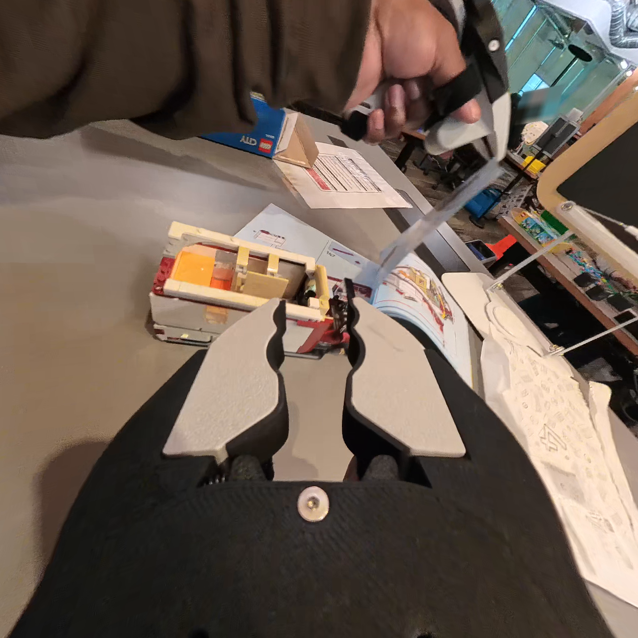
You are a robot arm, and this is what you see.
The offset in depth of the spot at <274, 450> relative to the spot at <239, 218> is -259 mm.
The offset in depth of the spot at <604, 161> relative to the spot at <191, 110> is 150 mm.
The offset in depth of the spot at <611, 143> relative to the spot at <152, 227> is 88 mm.
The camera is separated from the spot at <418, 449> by 63 mm.
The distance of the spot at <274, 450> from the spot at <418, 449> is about 39 mm.
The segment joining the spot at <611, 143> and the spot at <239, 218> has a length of 509 mm.
